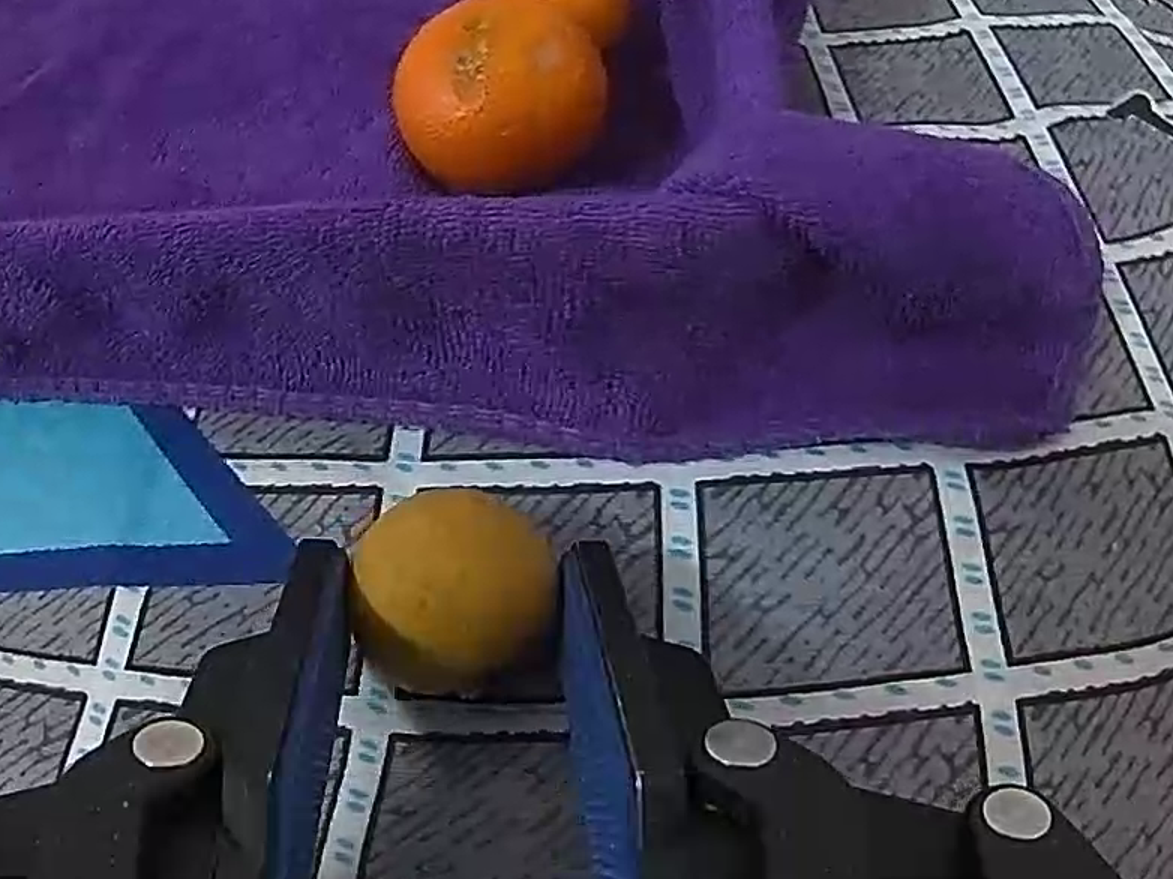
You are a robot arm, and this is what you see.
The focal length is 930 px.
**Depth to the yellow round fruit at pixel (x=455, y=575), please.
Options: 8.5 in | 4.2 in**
4.2 in

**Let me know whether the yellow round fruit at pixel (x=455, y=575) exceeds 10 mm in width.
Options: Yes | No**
Yes

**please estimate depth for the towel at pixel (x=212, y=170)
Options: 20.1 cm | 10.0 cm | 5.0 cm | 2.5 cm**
20.1 cm

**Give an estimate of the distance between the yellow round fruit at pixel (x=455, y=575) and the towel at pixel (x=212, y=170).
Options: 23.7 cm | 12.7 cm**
12.7 cm

